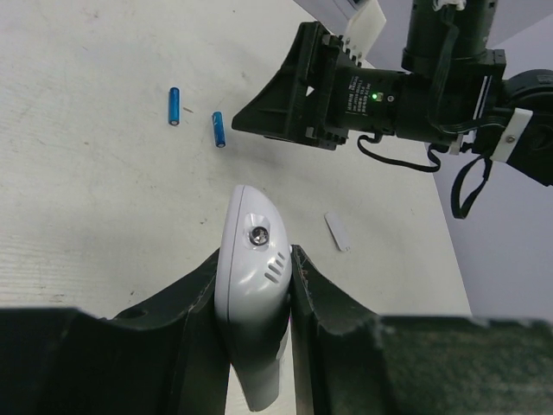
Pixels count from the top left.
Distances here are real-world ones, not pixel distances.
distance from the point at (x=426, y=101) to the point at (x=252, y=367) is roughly 24.3 centimeters
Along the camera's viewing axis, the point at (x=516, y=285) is 74.2 centimeters out.
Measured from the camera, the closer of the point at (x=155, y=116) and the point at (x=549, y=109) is the point at (x=549, y=109).
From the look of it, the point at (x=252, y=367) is 12.0 centimeters from the camera.
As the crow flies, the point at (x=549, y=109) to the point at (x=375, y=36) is 17.8 centimeters.
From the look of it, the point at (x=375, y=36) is 34.4 centimeters from the camera.
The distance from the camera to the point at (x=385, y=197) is 65.2 centimeters.
